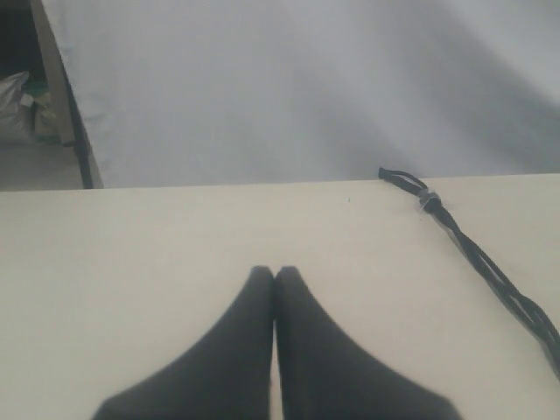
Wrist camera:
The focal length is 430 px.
(1) I'd like to know which is nearer the camera: the point at x=19, y=66 or the point at x=521, y=318. Answer in JSON.
Solution: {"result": "point at x=521, y=318"}
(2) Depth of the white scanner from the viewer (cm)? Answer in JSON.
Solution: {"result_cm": null}
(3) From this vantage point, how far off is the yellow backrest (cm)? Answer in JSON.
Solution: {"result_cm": null}
(4) Is the dark upright post or the point at x=138, y=316 the nearer one? Answer in JSON.
Solution: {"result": "point at x=138, y=316"}
(5) What's the range from the camera to the point at x=276, y=312 (cm)? Answer in JSON.
Solution: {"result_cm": 9.2}
